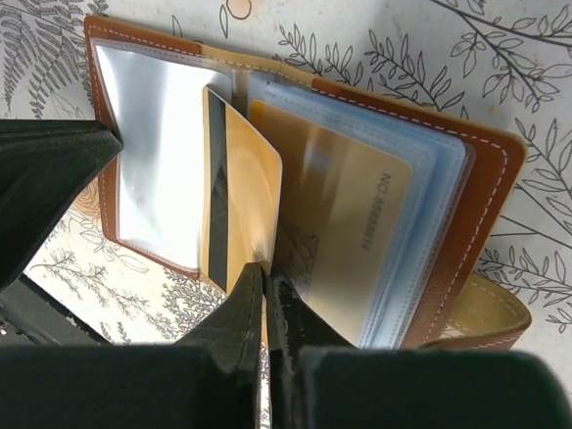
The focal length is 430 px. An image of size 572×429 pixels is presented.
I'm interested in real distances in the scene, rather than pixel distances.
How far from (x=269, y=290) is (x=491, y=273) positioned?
0.07 meters

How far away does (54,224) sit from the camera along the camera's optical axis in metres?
0.17

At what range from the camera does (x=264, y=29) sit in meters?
0.13

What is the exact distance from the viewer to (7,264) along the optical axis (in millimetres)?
160

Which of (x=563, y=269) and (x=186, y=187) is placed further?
(x=186, y=187)

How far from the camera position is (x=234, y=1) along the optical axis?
0.432ft

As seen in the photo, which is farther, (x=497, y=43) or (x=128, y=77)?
(x=128, y=77)

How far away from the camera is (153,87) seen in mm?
160

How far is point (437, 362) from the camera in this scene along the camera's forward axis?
0.108ft

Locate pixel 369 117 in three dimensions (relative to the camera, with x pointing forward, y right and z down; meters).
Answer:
(0.116, 0.022, -0.026)

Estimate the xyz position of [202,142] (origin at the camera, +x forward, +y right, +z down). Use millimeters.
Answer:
(159, -32, -27)

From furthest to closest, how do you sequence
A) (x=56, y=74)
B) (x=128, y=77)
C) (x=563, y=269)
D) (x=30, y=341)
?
(x=30, y=341) > (x=56, y=74) > (x=128, y=77) > (x=563, y=269)

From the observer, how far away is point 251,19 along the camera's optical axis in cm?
13.2

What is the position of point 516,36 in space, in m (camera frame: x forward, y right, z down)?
(0.103, 0.055, -0.042)

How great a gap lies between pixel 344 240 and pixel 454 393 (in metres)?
0.10

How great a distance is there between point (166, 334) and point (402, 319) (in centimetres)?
14.9

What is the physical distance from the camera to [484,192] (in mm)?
109

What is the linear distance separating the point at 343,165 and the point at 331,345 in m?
0.06

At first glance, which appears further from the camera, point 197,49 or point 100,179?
point 100,179

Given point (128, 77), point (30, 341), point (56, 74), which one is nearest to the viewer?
point (128, 77)

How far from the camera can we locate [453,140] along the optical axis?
0.348 feet

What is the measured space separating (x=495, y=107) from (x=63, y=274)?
0.26 m

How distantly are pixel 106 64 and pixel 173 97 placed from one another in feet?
0.11
